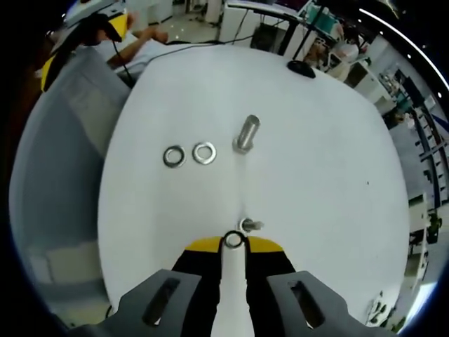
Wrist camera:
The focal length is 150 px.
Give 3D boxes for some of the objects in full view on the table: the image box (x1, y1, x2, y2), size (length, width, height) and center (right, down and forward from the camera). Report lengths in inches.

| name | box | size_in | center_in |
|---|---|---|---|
| silver metal bolt | [233, 115, 260, 154] | [1.0, 0.7, 2.6] | [1.2, -1.7, 7.9] |

